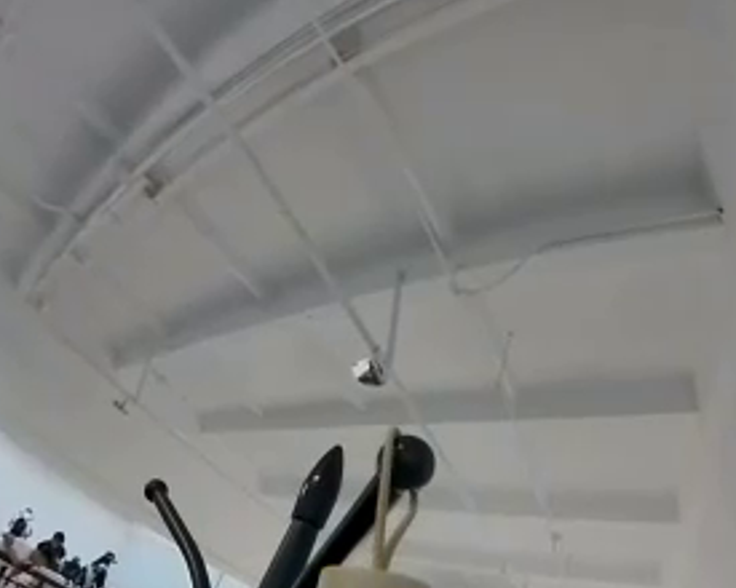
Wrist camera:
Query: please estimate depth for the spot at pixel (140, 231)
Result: approx. 299 centimeters
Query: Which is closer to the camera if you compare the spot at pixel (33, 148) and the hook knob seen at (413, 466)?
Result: the hook knob seen at (413, 466)
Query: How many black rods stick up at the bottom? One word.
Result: Three
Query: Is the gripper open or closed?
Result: I can't tell, because no gripper fingers are clearly visible.
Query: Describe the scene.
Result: The view looks up at a white ceiling or overhang with beams, ribs and pipes running across it. Dark rod-like objects with rounded or pointed ends rise from the bottom edge, next to a pale object with a looped cord. Some dark, blurry shapes stand against a light blue background in the bottom left corner.
